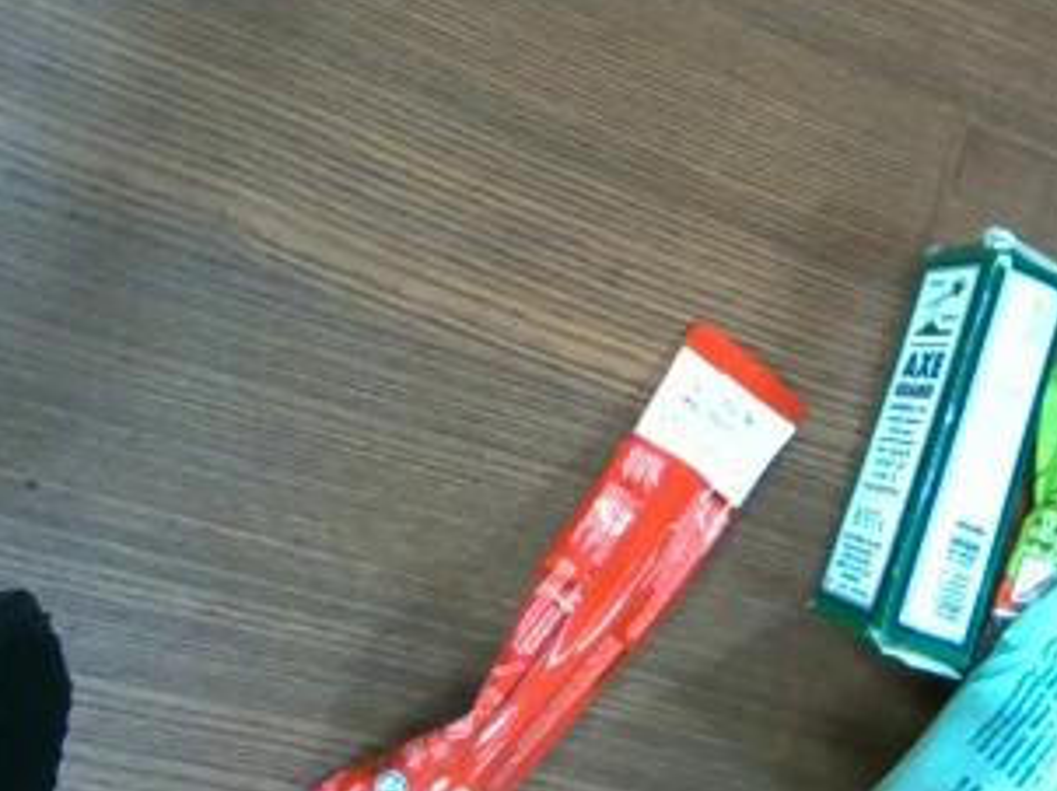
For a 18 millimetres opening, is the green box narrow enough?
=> no
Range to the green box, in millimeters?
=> 249 millimetres.
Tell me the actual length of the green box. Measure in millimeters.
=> Roughly 98 millimetres.
